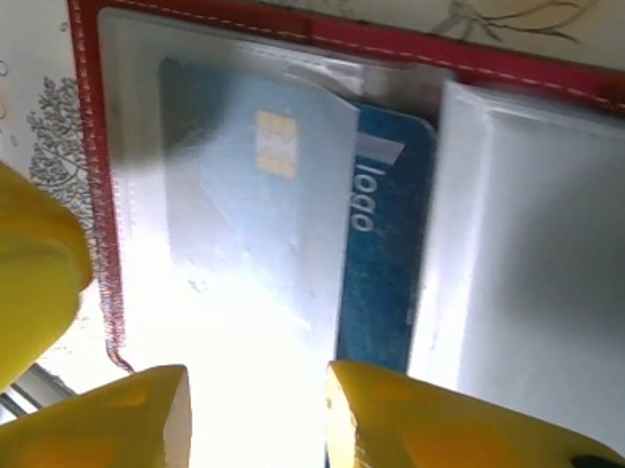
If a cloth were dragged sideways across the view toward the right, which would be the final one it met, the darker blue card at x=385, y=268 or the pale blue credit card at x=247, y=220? The darker blue card
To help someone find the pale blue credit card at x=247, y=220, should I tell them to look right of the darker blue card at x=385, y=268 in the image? No
